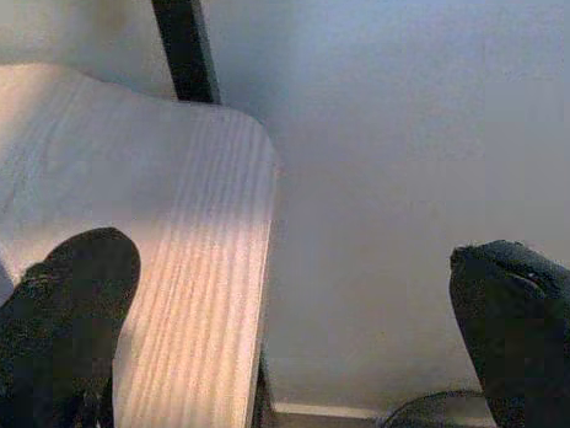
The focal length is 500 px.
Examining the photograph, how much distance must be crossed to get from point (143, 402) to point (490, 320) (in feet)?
0.345

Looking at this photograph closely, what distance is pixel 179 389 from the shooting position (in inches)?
5.90

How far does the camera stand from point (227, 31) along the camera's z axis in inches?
11.39

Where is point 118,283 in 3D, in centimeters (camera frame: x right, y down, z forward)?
(-3.0, 1.3, 8.9)

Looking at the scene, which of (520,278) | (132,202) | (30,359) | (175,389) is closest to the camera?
(30,359)

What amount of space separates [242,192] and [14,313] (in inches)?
5.56

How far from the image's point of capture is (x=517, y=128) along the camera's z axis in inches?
13.81

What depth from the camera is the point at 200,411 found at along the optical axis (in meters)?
0.146

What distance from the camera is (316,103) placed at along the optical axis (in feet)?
1.098

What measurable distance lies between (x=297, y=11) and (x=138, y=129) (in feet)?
0.391

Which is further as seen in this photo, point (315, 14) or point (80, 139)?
point (315, 14)

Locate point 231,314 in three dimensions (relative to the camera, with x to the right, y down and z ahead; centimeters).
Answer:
(-1.8, 3.4, 16.7)

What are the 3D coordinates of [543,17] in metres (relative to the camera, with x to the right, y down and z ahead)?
(0.143, -0.108, 0.288)

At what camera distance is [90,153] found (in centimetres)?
21.9

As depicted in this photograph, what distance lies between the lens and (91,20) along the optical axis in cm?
26.5

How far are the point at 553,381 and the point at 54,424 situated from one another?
0.225 feet

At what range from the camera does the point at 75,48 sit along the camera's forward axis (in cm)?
27.5

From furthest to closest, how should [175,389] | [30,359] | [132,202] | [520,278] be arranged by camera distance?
[132,202], [175,389], [520,278], [30,359]

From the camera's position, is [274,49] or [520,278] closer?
[520,278]

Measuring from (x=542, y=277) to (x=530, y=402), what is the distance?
0.019 m

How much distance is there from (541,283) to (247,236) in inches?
4.83

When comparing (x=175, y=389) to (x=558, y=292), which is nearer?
(x=558, y=292)

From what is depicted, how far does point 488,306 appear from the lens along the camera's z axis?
9.0 centimetres
